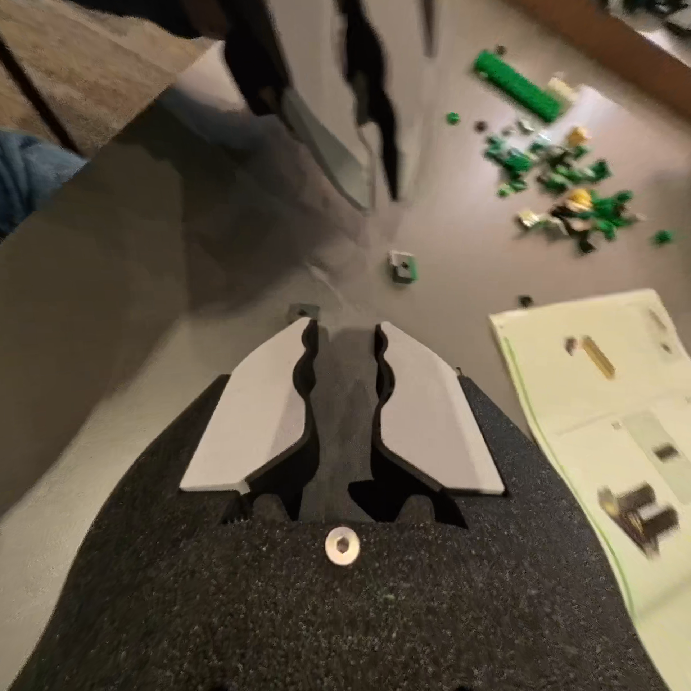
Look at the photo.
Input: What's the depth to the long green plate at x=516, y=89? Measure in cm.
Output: 27.5 cm.
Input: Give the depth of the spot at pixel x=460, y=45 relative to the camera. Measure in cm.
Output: 28.5 cm.
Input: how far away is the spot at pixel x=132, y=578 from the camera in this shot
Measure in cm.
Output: 4.9 cm.
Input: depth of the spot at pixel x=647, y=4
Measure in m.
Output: 0.342 m.
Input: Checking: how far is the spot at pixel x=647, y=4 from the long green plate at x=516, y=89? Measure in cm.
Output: 26.1 cm.
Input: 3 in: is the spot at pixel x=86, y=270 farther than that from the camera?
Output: Yes.
